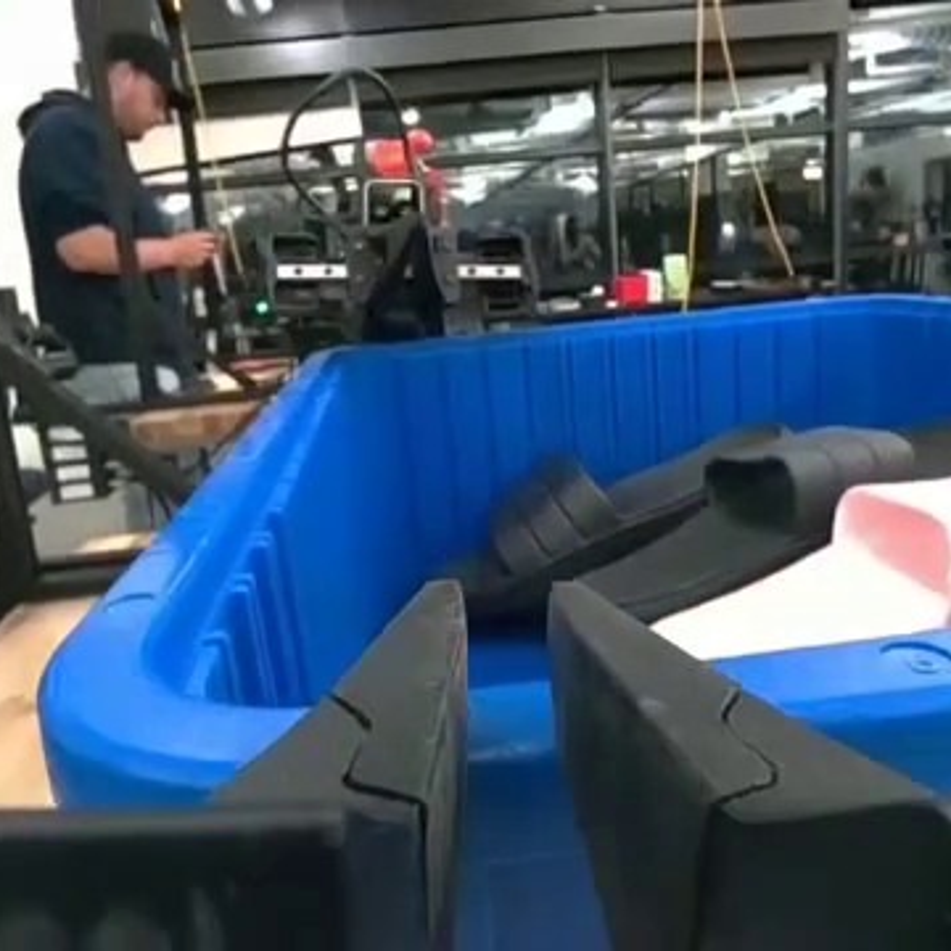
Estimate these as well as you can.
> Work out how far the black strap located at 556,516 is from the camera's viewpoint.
roughly 22.4 inches
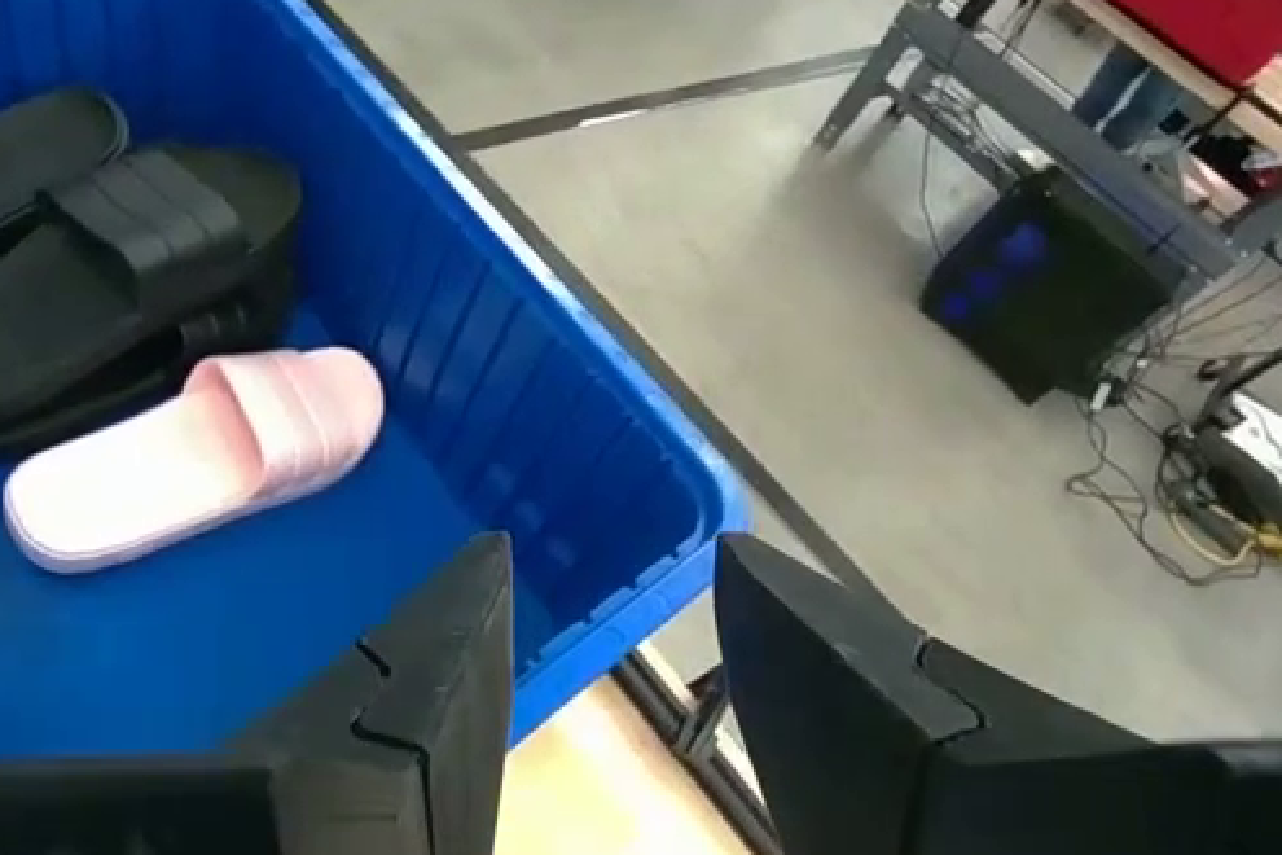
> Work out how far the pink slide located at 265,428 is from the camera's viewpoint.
roughly 20.3 inches
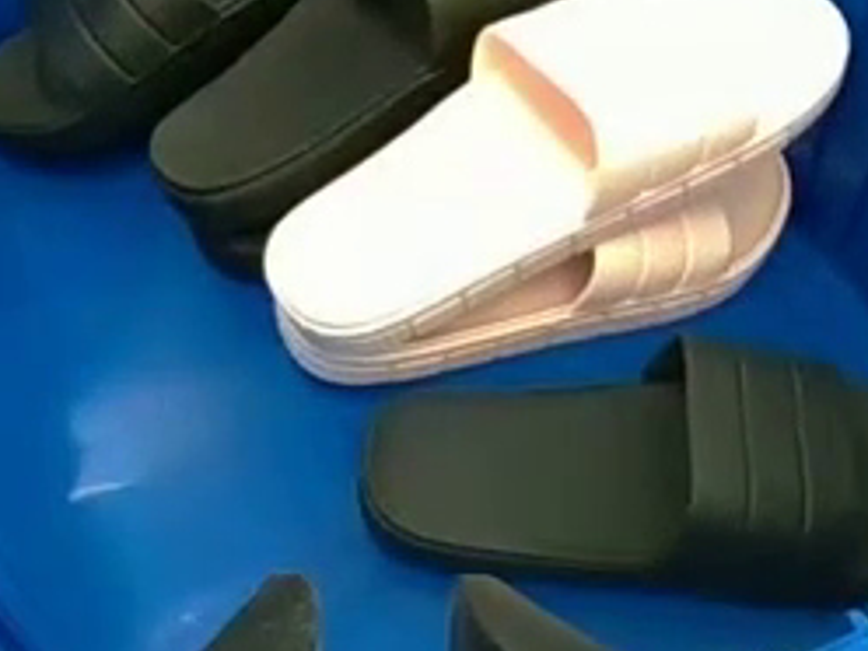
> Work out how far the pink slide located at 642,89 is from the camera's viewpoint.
roughly 17.2 inches
